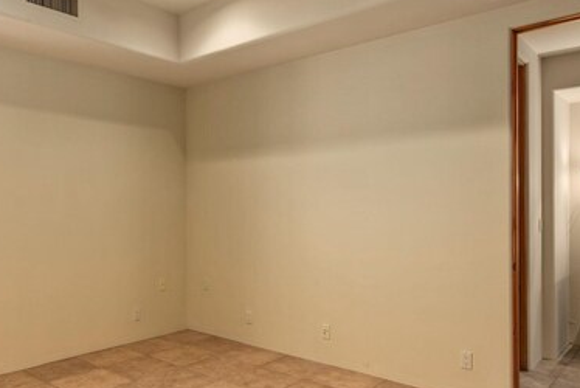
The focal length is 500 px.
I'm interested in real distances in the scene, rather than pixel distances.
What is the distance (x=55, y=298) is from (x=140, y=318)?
3.23 feet

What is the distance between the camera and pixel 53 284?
4.12 m

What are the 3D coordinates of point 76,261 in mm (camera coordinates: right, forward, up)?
(-1922, 4296, -607)

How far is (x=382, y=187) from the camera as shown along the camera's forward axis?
4043 mm

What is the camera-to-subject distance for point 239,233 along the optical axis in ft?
16.2

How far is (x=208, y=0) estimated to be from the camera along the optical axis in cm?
418

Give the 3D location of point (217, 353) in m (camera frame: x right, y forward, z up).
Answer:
(-0.67, 4.53, -1.46)

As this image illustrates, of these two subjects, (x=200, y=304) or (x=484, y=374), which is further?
(x=200, y=304)

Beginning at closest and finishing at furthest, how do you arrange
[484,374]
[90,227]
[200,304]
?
[484,374] → [90,227] → [200,304]

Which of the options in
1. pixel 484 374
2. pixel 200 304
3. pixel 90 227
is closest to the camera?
pixel 484 374

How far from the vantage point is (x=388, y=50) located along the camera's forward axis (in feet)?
13.2

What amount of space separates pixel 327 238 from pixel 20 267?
2576mm

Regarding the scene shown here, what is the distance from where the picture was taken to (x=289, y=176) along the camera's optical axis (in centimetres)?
458

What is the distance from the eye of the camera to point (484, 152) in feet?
11.8

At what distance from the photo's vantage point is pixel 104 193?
4.56m

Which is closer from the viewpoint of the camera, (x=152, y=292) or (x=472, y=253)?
(x=472, y=253)

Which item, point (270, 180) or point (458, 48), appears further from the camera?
point (270, 180)

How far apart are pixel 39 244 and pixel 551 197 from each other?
4502 mm

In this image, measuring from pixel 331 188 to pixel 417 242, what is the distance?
0.86 metres

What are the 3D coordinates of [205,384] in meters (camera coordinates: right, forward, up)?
(-0.65, 3.73, -1.45)

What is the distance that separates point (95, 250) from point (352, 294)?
92.1 inches

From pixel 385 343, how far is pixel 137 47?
3.12 m

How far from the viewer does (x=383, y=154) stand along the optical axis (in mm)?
4043
